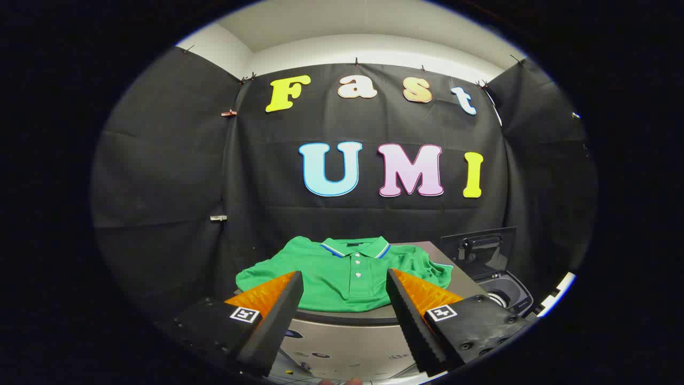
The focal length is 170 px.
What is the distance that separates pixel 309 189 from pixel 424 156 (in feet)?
2.133

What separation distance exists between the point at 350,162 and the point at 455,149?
2.060ft

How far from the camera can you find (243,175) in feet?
2.959

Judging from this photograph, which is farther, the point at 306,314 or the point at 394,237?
the point at 394,237

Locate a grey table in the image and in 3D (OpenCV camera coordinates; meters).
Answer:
(461,284), at (0.207, 0.172, 0.224)

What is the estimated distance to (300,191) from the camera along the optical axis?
90.5 cm

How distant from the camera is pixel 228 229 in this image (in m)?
0.856

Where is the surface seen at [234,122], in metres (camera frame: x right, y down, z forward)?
(-0.699, -0.557, 0.842)

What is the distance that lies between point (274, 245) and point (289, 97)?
1.034 metres

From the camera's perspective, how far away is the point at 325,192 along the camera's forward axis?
0.896 m

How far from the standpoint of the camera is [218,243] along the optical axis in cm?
78.8

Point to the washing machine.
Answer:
(504, 291)

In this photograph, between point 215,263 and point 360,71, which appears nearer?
point 215,263

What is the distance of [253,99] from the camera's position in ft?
2.862

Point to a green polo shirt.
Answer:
(342, 272)

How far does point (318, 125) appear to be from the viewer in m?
0.876

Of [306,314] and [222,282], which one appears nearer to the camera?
[306,314]

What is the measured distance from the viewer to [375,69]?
0.834 m

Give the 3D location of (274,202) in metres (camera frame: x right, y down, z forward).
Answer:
(-0.390, 0.018, 0.915)

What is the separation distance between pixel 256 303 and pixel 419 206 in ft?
2.996
